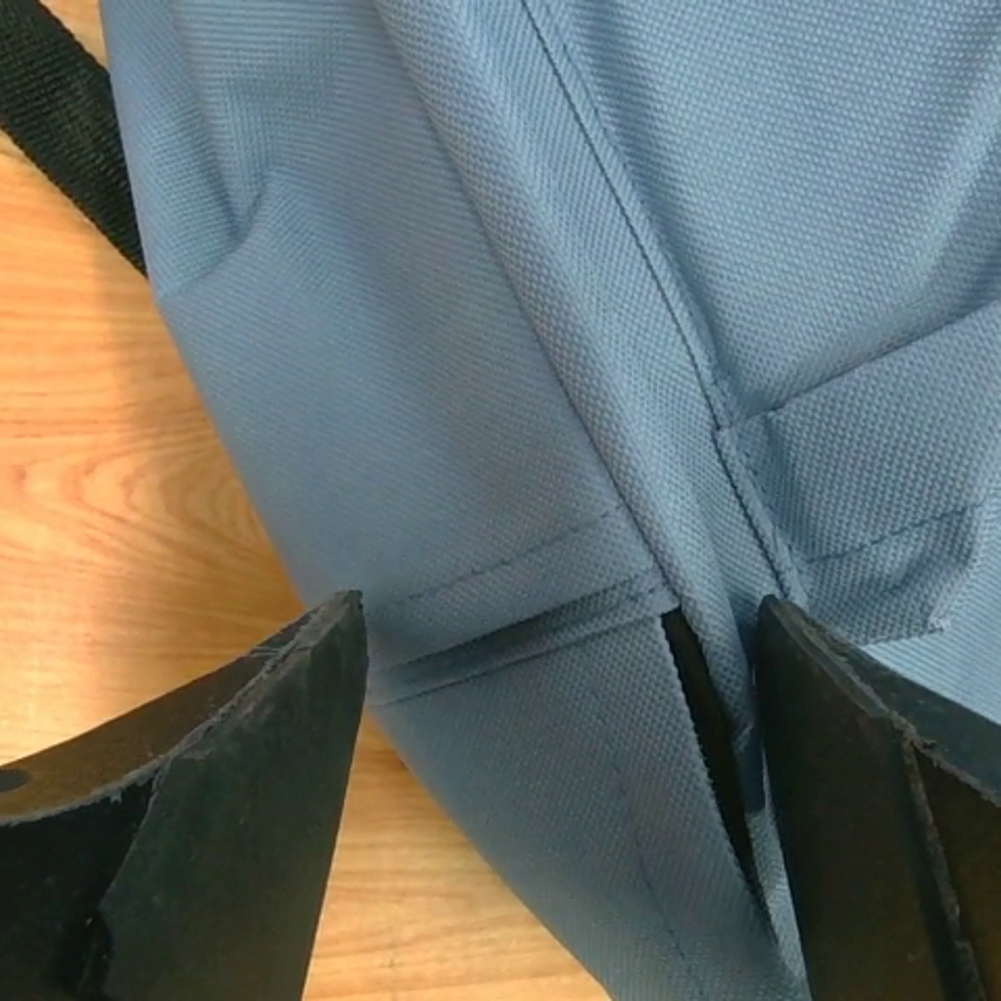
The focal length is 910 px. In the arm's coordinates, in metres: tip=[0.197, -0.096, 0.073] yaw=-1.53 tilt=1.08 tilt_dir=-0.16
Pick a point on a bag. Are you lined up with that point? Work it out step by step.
Bag: pixel (835, 251)
Spot straight below the gripper: (558, 613)
Error right in the picture ≈ 0.026 m
Error up in the picture ≈ 0.051 m
Picture right, in the arm's axes = (cos(yaw), sin(yaw)) = (cos(-1.53), sin(-1.53)) = (0.041, -0.999)
Picture up, in the arm's axes = (-sin(yaw), cos(yaw)) = (0.999, 0.041)
Move = error right × picture right + error up × picture up = 0.026 × (0.041, -0.999) + 0.051 × (0.999, 0.041) = (0.052, -0.024) m
Target = tip + move = (0.197, -0.096) + (0.052, -0.024) = (0.249, -0.120) m
Distance to move = √(0.052² + (-0.024)²) = 0.057 m
Lined up (within 0.02 m)? 0.057 ≥ 0.02, so no
